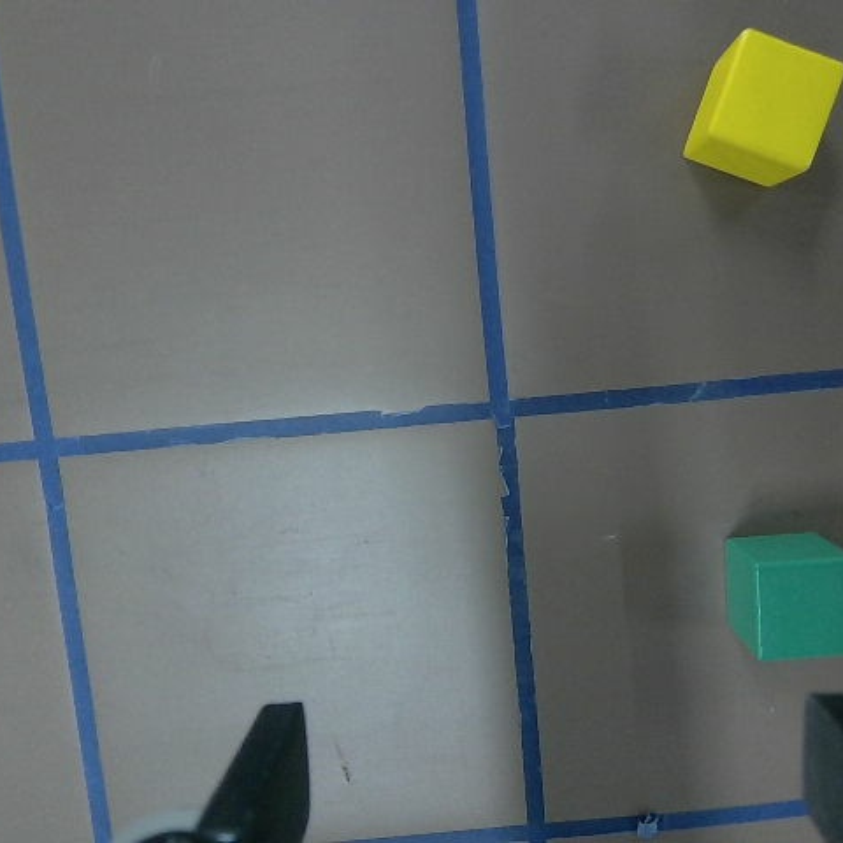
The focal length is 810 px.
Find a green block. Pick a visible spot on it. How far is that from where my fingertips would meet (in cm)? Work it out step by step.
Where the fingertips would meet: pixel (549, 716), depth ≈ 16.0 cm
Green block: pixel (791, 583), depth ≈ 38.9 cm
Ahead = object depth − fingertip depth = 38.9 − 16.0 = 22.9 cm
Right of the fingertips ≈ 13.3 cm
Down from the fingertips ≈ 1.9 cm
Straight-line distance = √(ahead² + right² + down²) = √(22.9² + 13.3² + 1.9²) = 26.6 cm
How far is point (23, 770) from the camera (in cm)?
44.6
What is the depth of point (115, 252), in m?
0.414
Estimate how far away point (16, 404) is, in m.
0.422
